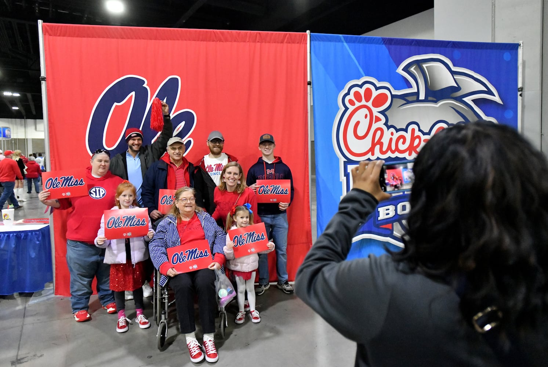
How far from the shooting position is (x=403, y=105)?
4.16 metres

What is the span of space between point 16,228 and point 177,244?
201 centimetres

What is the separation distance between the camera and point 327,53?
13.1ft

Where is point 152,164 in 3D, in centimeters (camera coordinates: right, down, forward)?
(-117, -18, 342)

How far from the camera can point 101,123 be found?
366cm

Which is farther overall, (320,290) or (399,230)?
(399,230)

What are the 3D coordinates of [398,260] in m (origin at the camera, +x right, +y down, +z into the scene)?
(0.23, 0.14, 0.66)

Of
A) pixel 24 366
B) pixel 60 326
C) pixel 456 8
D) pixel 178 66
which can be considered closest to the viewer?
pixel 24 366

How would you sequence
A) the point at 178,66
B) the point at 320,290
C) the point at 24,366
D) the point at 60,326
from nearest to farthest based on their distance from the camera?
the point at 320,290
the point at 24,366
the point at 60,326
the point at 178,66

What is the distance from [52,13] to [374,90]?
9.15m

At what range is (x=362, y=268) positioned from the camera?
0.69 m

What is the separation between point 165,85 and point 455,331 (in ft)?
12.2

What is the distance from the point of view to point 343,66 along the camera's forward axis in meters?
4.02

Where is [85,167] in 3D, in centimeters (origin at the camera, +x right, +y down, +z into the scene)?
(-193, -17, 361)

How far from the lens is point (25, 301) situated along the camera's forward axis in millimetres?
3631

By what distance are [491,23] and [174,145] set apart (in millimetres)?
4638

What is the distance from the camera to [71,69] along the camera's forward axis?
3.56 metres

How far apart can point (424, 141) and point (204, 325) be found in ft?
10.3

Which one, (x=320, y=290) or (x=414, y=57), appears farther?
(x=414, y=57)

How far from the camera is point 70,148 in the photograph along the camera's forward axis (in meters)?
3.59

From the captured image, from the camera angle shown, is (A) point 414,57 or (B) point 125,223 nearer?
(B) point 125,223

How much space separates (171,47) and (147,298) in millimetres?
2691

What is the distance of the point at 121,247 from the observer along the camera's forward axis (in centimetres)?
305
